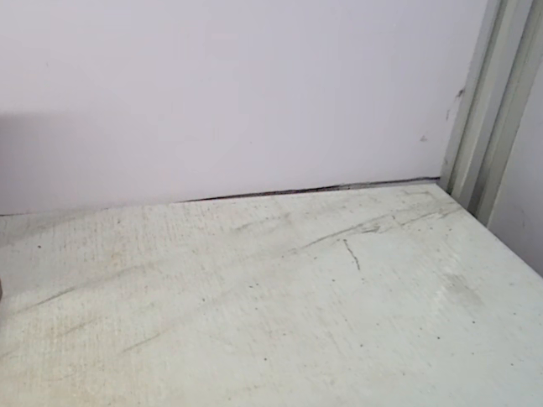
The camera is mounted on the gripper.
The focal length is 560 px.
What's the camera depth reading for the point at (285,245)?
43.5cm
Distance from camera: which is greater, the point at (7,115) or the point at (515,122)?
the point at (515,122)
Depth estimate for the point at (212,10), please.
43.1cm
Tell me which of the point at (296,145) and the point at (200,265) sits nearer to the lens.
the point at (200,265)
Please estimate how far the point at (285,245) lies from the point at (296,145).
9.2cm
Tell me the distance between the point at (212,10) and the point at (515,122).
24.1cm
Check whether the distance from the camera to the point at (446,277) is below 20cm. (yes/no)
no
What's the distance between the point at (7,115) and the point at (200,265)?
18.0cm
